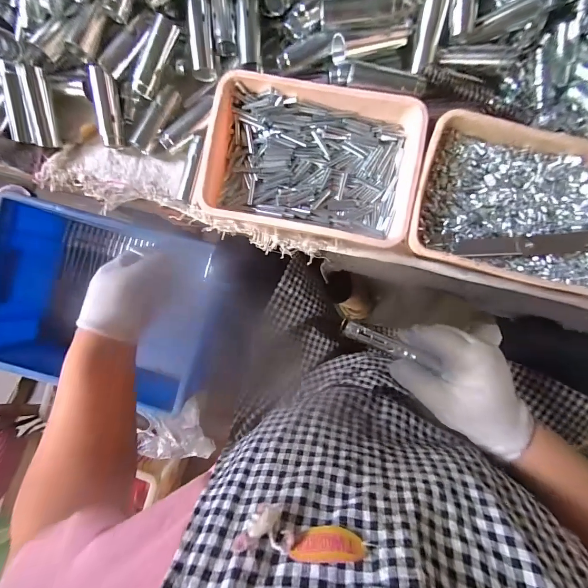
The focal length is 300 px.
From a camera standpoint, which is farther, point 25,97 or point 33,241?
point 33,241

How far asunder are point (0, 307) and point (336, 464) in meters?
0.67

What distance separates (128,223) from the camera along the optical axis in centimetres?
50.4

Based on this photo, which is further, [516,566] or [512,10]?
[512,10]

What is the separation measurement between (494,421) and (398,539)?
0.486 ft

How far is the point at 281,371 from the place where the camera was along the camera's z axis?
44.4cm

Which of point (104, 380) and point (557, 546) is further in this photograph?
point (104, 380)

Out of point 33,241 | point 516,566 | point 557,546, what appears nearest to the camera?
point 516,566

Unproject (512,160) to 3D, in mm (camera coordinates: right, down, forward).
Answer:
(214, -130, 297)

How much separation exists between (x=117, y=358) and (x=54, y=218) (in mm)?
478

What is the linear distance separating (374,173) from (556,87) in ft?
0.65

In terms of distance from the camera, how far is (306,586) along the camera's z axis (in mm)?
157

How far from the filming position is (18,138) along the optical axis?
1.039 feet

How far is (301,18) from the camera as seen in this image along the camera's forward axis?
0.28 metres

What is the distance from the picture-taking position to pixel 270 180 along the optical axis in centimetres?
31.3

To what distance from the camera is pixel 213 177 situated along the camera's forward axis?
30.5cm

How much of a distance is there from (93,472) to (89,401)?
0.226 feet

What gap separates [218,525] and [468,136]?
0.38 metres

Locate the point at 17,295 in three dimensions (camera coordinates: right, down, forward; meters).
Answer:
(-0.533, 0.004, 0.585)

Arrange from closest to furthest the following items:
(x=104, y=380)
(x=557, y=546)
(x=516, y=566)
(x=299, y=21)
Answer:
(x=516, y=566), (x=557, y=546), (x=299, y=21), (x=104, y=380)

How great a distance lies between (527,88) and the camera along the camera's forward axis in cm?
29.2

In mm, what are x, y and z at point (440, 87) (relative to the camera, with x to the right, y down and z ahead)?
(140, -198, 290)

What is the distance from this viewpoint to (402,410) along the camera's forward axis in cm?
30.7
